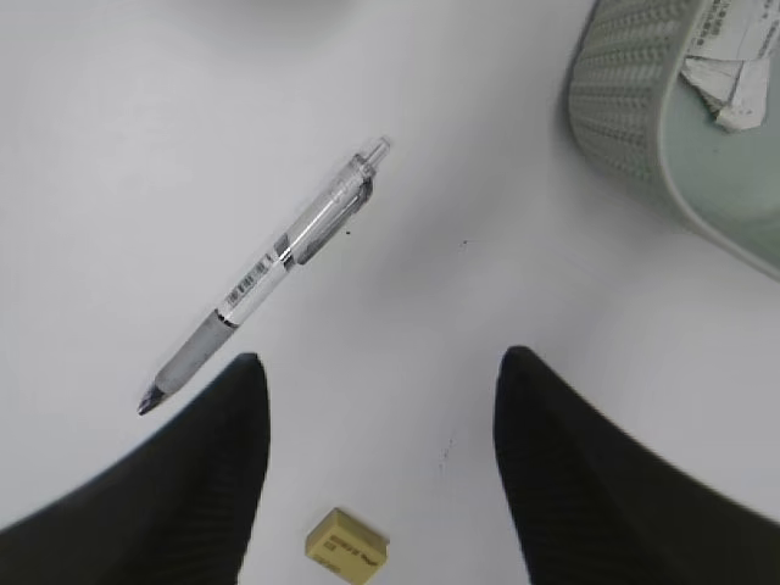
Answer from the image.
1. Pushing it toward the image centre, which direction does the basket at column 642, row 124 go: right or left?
left
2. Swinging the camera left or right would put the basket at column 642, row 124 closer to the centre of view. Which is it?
right
